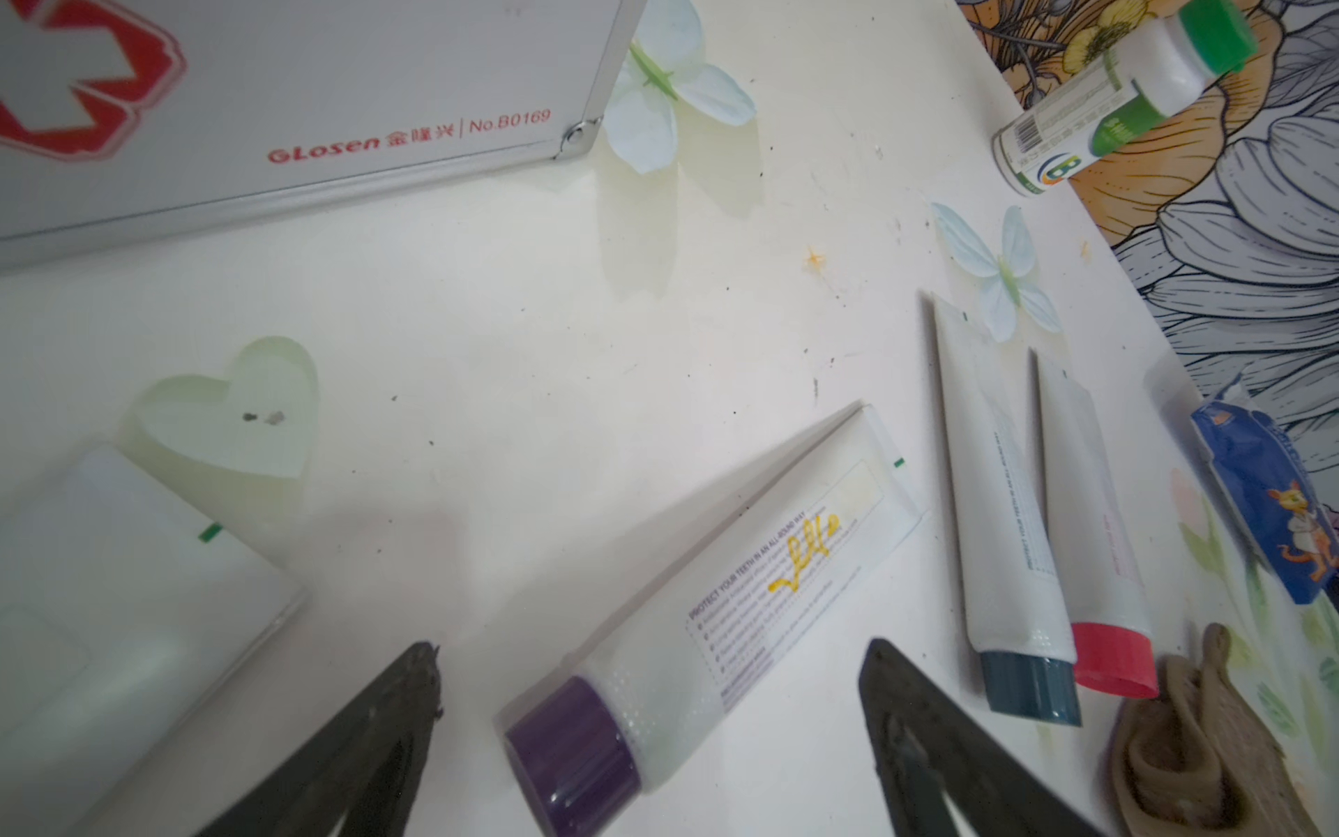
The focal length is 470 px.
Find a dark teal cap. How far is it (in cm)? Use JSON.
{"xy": [1031, 688], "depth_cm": 16.6}
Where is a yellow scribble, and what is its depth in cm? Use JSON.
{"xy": [808, 557], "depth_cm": 15.2}
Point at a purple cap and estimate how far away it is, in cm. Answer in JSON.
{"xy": [574, 755], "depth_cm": 10.1}
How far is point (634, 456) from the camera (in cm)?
14.7
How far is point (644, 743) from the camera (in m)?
0.109
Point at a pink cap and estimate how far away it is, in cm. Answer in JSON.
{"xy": [1114, 662], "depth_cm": 19.1}
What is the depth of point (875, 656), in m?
0.092
